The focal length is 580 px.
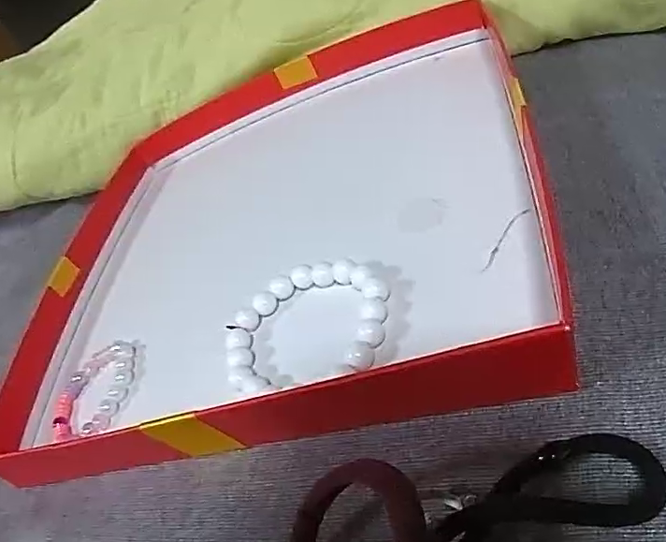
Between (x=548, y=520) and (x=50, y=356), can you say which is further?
(x=50, y=356)

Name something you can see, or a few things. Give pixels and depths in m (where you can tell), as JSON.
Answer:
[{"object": "red box", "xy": [289, 420], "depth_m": 0.174}, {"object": "dark maroon ring", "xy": [411, 524]}, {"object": "green pillow", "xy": [381, 11], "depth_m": 0.359}, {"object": "white bead bracelet", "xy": [310, 324]}, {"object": "pale pink bead bracelet", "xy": [102, 389]}]

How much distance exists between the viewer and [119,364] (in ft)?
0.832

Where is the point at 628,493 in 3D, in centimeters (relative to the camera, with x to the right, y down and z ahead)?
(7.5, 5.3, 12.4)

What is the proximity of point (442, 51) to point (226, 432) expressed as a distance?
26.8 cm

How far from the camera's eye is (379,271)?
218 millimetres

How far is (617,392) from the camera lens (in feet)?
0.481

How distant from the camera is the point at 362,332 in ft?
0.639

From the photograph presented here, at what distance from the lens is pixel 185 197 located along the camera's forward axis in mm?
355

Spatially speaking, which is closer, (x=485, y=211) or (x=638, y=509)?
(x=638, y=509)

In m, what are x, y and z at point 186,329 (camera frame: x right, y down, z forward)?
(-0.065, 0.024, 0.251)

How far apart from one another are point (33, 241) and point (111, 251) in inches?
6.76

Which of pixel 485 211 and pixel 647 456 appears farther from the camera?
pixel 485 211

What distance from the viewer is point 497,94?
27.9cm

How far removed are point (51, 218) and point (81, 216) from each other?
0.056 meters

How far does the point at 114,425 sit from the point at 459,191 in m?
0.176

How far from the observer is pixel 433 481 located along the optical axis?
0.151 m

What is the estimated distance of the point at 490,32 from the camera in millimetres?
297
